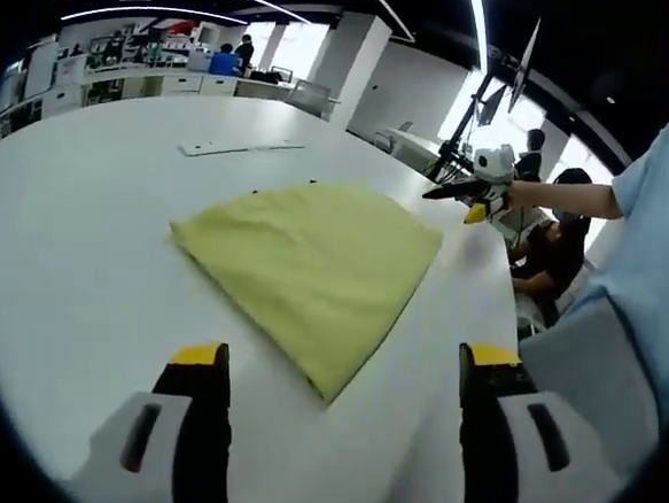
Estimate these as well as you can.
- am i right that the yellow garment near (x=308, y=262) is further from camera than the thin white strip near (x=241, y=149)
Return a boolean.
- false
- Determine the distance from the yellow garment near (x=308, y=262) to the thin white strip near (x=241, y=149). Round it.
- ~12 in
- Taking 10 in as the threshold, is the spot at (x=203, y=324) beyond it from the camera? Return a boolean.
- false
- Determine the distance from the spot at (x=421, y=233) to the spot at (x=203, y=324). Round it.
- ~14 in
